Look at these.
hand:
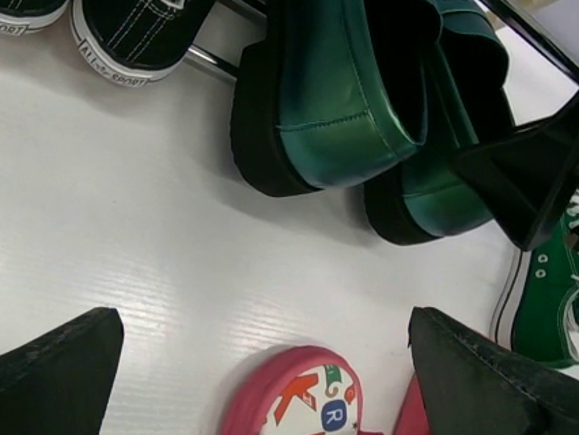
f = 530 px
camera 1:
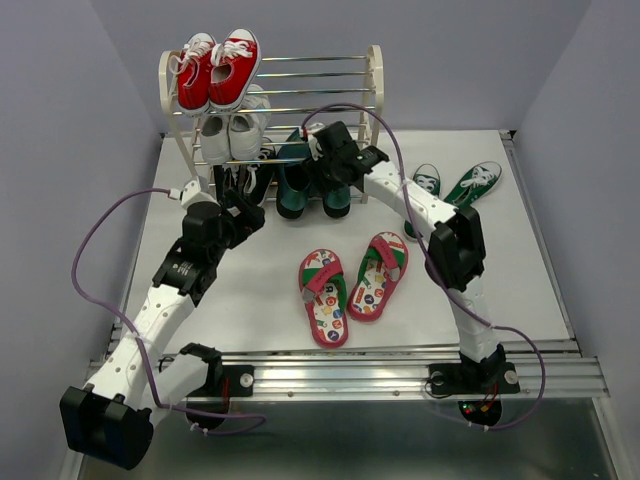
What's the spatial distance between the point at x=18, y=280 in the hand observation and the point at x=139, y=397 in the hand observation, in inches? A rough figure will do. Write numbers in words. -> Four inches
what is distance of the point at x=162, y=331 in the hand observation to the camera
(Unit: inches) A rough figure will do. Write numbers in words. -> Thirteen inches
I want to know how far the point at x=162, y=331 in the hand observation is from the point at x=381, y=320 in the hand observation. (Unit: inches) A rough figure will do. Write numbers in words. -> Eight inches
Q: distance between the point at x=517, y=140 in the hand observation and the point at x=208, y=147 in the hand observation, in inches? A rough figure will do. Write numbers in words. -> Eight inches
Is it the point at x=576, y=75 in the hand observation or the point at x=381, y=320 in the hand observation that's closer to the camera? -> The point at x=576, y=75 in the hand observation
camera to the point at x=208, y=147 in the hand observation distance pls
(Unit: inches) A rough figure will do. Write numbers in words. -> Fifteen inches
